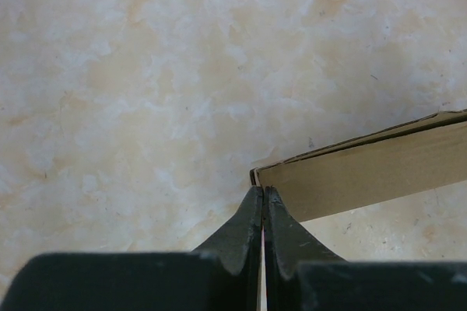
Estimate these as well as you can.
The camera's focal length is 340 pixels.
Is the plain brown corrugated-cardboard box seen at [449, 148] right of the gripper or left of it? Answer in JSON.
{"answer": "right"}
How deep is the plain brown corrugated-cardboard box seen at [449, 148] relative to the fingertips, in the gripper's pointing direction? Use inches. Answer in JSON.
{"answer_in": 1.4}
